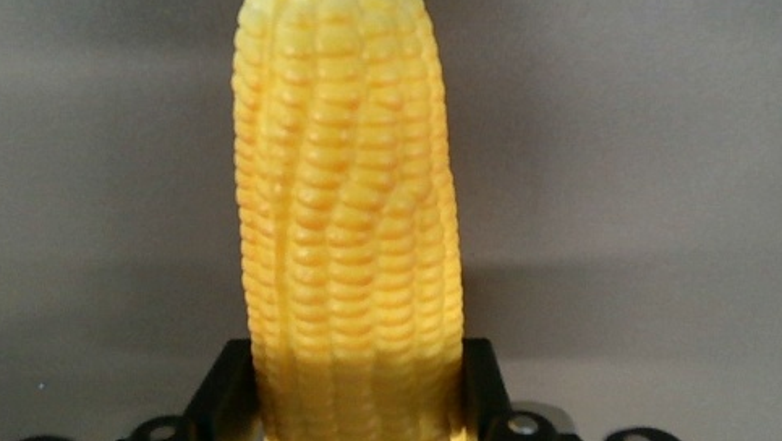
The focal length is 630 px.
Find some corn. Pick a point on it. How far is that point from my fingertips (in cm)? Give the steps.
Where the fingertips would meet: pixel (359, 367), depth: about 16.4 cm
Corn: pixel (352, 265), depth: about 11.7 cm
Ahead = object depth - fingertip depth = 11.7 - 16.4 = -4.7 cm
Right of the fingertips: about 0.2 cm
Down from the fingertips: about -3.6 cm
Straight-line distance = sqrt(ahead^2 + right^2 + down^2) = sqrt((-4.7)^2 + 0.2^2 + (-3.6)^2) = 5.9 cm
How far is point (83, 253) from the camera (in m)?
0.168
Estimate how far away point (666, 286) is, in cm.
16.4
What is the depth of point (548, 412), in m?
0.179
